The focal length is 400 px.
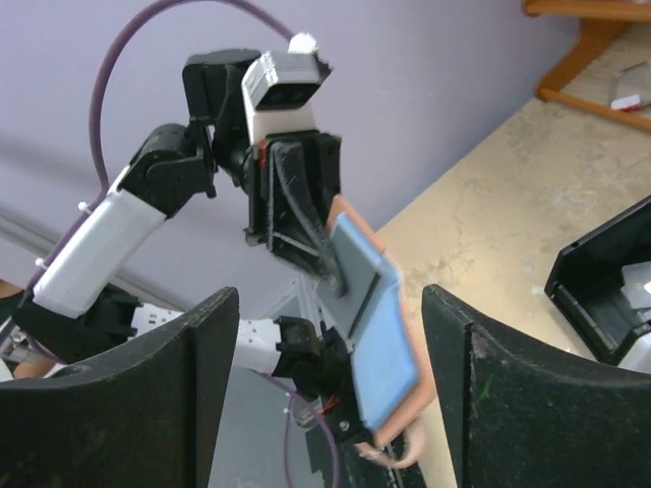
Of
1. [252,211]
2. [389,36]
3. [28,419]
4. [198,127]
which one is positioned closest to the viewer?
[28,419]

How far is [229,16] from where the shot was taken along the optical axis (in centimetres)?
57.1

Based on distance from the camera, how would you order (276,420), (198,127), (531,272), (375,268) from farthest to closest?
(276,420) > (531,272) > (198,127) > (375,268)

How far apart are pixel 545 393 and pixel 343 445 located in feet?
1.90

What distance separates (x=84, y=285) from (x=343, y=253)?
0.30 m

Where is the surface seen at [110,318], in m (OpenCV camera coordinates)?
(-0.268, 0.084, 0.478)

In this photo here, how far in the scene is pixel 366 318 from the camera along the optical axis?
0.29m

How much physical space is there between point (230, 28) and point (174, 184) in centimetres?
33.7

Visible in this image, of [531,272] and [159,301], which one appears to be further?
[159,301]

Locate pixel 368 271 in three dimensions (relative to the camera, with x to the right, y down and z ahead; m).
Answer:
(0.025, 0.016, 0.279)

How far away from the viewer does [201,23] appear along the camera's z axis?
56.9cm

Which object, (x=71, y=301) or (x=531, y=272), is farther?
(x=531, y=272)

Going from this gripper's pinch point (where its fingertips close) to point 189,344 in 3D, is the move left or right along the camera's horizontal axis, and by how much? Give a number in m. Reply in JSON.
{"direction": "left", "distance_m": 0.034}

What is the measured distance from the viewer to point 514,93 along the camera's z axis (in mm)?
721

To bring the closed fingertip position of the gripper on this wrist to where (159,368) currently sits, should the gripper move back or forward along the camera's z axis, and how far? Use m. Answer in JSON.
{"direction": "back", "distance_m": 0.067}

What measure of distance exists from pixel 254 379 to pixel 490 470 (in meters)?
0.78

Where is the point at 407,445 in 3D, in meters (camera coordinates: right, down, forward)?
(0.099, 0.258, 0.522)

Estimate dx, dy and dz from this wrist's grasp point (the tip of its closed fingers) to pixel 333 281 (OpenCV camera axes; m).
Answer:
(0.002, 0.009, 0.158)

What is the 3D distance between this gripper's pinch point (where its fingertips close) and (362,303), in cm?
14.9

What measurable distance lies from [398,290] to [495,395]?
0.19 metres

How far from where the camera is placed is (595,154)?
56.4 cm

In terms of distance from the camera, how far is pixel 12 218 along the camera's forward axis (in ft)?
2.24

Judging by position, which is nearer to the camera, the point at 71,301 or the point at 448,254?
the point at 71,301

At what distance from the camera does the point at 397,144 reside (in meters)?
0.75

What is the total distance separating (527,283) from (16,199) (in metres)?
0.82

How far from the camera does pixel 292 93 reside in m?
0.28

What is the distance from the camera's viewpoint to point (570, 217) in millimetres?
540
